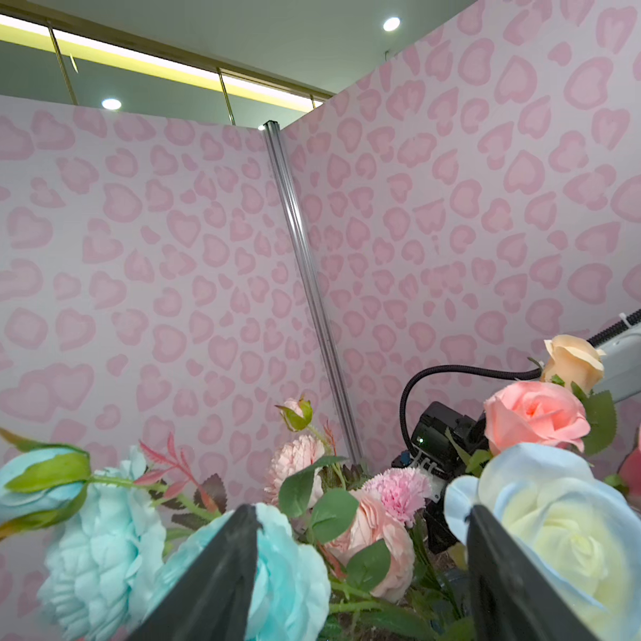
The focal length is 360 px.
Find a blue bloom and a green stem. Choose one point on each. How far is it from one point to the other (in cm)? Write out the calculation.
Blue bloom: pixel (103, 557), depth ≈ 14.4 cm
Green stem: pixel (359, 606), depth ≈ 23.0 cm
Offset across the image ≈ 13.2 cm
Depth offset = 23.0 - 14.4 = 8.6 cm
Distance = √(offset across the image² + depth offset²) = √(13.2² + 8.6²) = 15.8 cm
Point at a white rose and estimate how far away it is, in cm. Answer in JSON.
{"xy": [570, 519], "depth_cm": 14.8}
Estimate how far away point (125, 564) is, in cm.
14.6
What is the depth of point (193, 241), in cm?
77.9
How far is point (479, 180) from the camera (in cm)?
72.0
